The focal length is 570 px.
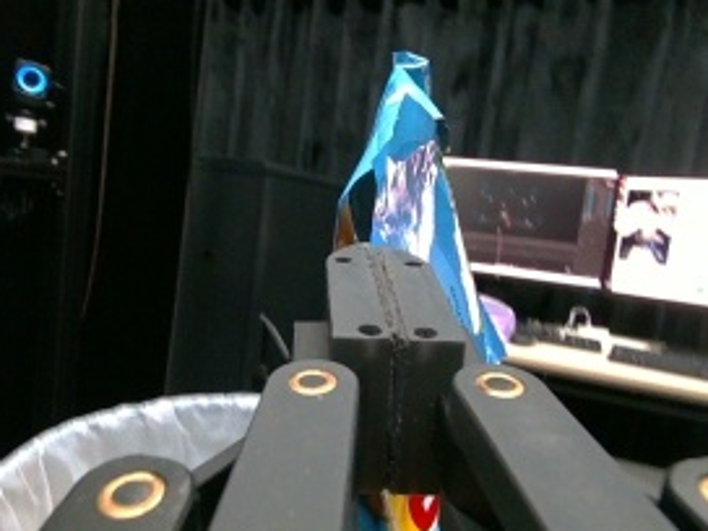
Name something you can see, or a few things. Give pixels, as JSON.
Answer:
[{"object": "blue bag", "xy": [407, 183]}]

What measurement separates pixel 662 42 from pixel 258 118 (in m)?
1.383

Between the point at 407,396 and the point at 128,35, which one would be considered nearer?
the point at 407,396

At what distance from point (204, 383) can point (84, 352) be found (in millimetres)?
335

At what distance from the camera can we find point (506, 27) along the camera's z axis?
190.4 centimetres

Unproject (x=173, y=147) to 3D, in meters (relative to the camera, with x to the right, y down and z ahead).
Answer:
(-0.448, -0.293, 1.385)

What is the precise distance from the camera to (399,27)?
6.683ft

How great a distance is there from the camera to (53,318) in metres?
1.381

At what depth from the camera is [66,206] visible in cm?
135.6

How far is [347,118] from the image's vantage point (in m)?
2.098

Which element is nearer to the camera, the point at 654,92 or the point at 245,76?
the point at 654,92

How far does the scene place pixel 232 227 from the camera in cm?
156.1

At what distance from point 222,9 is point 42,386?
1579 millimetres

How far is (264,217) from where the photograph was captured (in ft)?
5.033

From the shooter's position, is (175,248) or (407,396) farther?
(175,248)

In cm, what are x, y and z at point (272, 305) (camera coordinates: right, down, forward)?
(-23.8, 11.7, 163.0)

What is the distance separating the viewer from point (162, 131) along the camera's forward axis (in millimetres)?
1385

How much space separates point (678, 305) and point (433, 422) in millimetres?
1756
